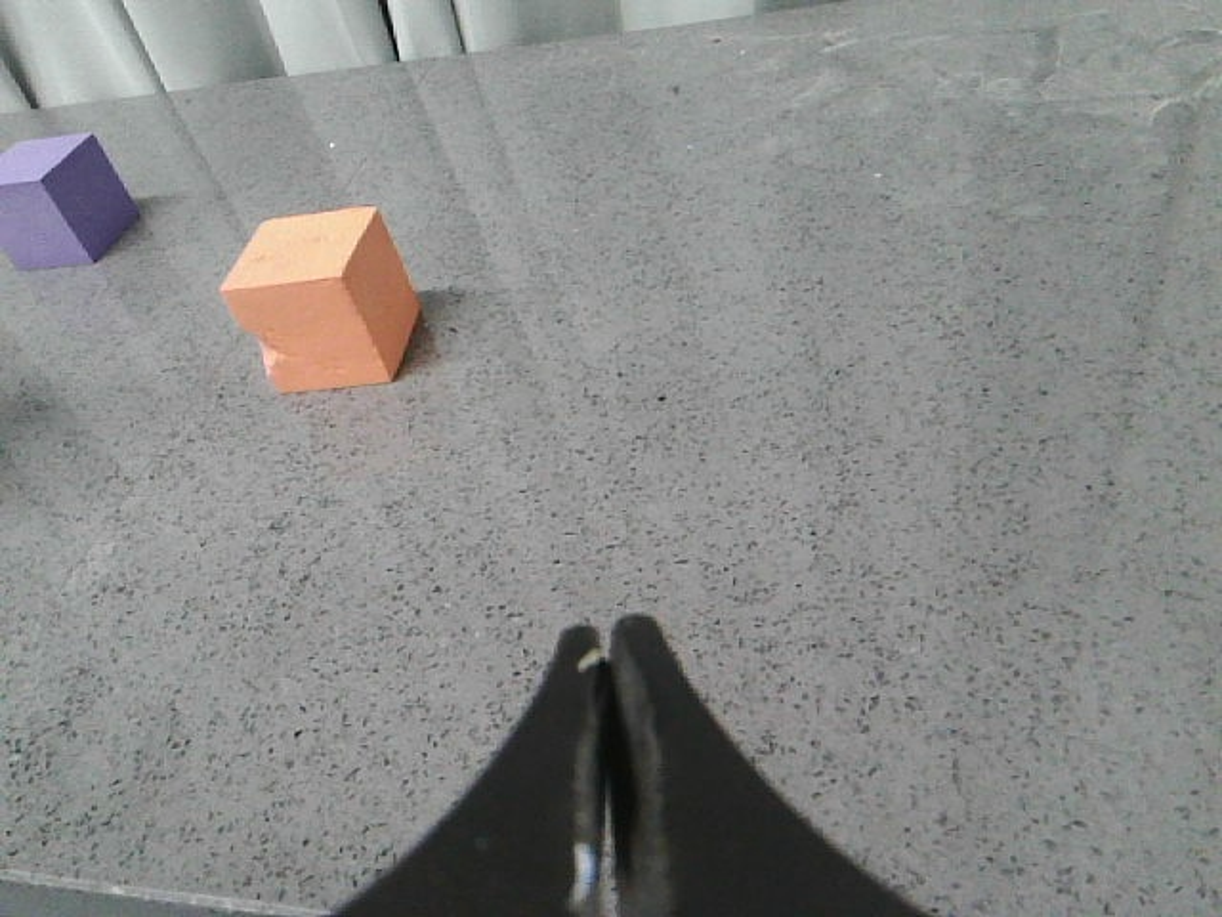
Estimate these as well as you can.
Prompt: Not the length, the width: how wide is the orange cube @ [319, 287]?
Response: 8.8 cm

